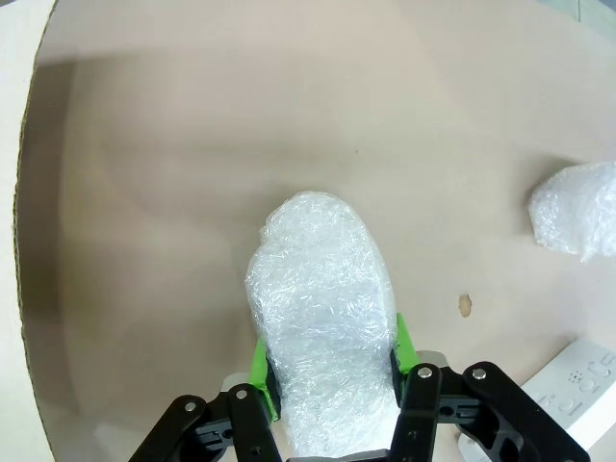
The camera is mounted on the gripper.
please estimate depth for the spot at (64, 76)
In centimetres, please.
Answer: 18.3 cm
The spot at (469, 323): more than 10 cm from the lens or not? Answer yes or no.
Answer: yes
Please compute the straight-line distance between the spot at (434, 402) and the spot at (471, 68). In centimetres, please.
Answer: 20.1 cm
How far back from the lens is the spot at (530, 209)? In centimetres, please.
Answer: 19.8 cm
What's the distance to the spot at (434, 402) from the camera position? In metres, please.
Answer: 0.087 m
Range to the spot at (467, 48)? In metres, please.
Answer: 0.190 m
